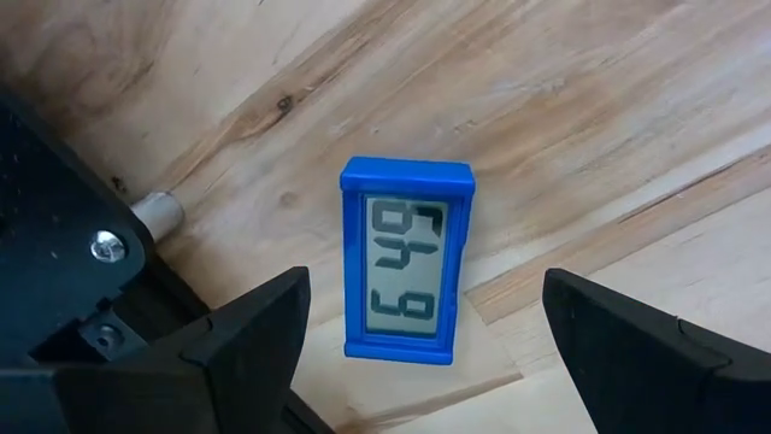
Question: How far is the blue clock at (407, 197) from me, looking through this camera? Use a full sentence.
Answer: From the look of it, the blue clock is 4.0 inches from the camera.

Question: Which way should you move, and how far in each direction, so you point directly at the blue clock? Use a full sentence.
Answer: To aim the arm at the blue clock, jog it 0.2 inches left and 1.0 inches up.

